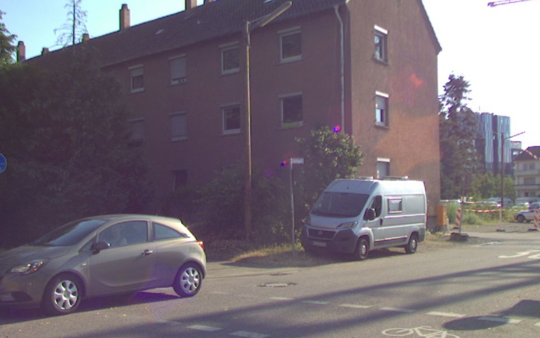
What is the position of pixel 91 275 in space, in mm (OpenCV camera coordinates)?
(-2716, 1563, 8930)

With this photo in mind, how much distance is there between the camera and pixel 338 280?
42.6ft

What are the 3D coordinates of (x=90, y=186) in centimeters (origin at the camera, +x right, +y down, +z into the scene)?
(-596, 57, 1962)

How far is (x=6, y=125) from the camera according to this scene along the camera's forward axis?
20414mm

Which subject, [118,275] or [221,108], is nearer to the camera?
[118,275]

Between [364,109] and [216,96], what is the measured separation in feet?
23.9

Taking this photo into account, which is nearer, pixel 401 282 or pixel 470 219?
pixel 401 282

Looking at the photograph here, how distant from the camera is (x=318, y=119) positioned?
82.5ft

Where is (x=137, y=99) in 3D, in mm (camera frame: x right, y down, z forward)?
(-7052, -3580, 31771)

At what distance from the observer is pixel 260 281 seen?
1278 centimetres

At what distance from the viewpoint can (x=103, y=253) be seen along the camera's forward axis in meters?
9.17

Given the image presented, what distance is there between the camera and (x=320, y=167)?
23979 mm

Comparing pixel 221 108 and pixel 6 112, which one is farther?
pixel 221 108

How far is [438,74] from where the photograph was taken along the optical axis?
31842mm

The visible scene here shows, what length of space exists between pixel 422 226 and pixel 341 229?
461 cm

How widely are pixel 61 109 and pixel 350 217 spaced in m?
10.1

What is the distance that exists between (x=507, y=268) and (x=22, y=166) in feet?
47.7

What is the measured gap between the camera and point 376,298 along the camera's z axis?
10220mm

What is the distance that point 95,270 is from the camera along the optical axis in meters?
9.03

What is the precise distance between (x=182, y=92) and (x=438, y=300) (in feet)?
72.4

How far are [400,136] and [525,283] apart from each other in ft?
53.4

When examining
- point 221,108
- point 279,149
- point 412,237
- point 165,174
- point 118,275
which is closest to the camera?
point 118,275

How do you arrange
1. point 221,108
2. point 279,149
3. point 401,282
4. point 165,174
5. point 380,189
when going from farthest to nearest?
point 165,174 → point 221,108 → point 279,149 → point 380,189 → point 401,282
